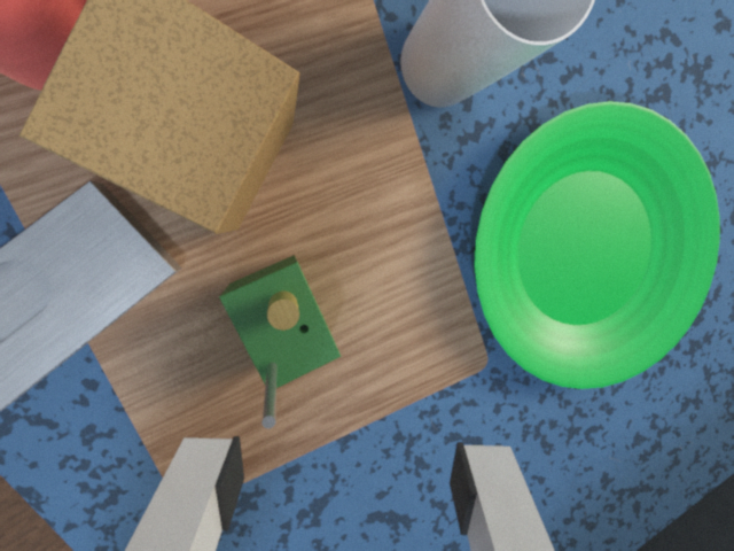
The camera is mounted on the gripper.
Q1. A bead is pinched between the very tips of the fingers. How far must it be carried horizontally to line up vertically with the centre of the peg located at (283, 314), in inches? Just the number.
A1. 1.2

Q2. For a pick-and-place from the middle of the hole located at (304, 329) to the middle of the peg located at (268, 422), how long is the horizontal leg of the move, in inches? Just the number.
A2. 1.2

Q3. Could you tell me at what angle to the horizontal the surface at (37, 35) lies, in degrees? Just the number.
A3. 90

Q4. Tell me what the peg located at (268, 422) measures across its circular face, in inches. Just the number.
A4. 0.2

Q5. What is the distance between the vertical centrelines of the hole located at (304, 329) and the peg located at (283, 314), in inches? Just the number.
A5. 0.8

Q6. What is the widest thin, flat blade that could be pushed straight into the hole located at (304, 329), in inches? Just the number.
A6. 0.2

